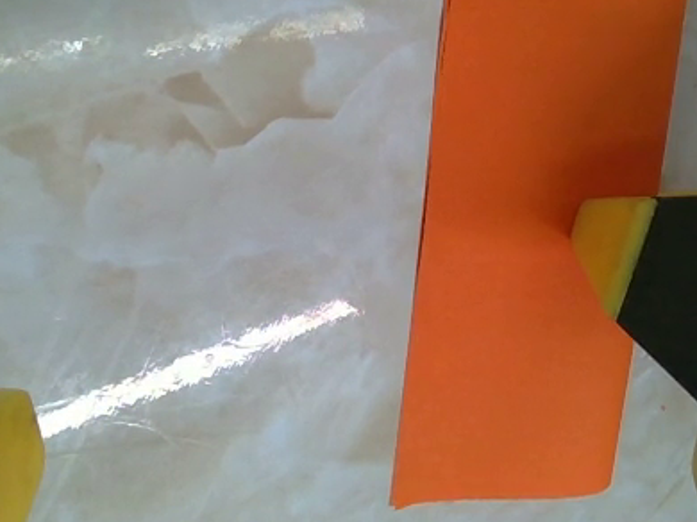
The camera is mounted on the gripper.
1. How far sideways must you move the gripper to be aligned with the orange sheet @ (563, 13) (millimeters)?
63 mm to the right.
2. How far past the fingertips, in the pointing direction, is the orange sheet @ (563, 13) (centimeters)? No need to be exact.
16 cm.
